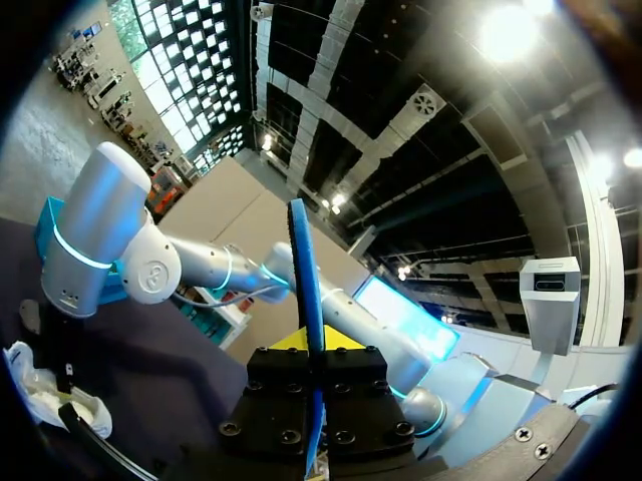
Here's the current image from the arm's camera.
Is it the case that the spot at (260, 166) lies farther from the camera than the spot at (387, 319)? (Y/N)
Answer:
Y.
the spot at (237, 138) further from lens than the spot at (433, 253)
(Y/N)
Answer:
Y.
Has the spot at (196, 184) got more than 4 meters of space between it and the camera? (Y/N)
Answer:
N.
